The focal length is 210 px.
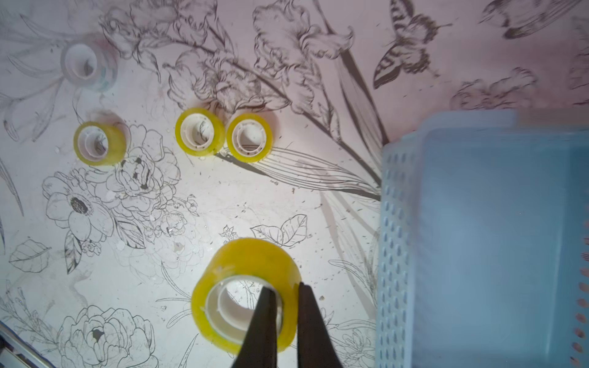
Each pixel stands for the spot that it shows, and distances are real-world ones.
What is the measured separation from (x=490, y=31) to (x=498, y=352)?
32.7 centimetres

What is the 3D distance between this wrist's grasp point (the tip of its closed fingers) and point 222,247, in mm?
39

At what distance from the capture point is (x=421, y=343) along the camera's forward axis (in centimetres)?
23.9

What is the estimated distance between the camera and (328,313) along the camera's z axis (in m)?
0.241

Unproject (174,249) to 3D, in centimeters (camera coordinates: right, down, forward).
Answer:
(-13.7, 7.5, 24.6)

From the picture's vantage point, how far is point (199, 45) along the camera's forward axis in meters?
0.227

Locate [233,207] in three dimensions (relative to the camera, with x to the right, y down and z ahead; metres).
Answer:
(-0.064, 0.028, 0.238)

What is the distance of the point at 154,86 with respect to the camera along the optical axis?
0.233 m

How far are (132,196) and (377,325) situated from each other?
1.034ft

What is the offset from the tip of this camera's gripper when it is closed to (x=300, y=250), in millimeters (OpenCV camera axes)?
(12, 24, 142)

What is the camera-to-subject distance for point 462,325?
23.4 cm

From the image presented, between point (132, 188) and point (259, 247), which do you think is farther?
point (132, 188)

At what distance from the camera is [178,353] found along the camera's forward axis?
255 mm

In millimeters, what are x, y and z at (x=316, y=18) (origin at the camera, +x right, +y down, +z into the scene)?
(29, -161, 219)

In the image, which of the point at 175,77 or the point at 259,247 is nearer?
the point at 259,247

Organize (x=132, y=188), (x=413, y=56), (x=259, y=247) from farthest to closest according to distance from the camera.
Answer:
(x=132, y=188)
(x=413, y=56)
(x=259, y=247)

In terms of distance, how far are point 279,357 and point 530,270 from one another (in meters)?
0.297

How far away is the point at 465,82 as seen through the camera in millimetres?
216

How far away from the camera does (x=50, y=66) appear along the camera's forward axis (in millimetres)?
238

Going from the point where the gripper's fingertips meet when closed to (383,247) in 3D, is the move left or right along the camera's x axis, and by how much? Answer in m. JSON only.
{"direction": "right", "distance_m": 0.097}

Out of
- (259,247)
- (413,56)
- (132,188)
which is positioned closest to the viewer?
(259,247)

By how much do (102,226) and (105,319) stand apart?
11.1 centimetres

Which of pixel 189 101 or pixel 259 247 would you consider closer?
pixel 259 247

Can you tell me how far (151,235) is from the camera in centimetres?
24.6

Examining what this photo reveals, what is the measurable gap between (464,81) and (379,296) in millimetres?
230

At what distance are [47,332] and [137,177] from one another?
0.226 meters

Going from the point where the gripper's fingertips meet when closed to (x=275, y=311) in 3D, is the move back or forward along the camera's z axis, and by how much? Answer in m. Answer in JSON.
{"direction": "back", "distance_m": 0.017}
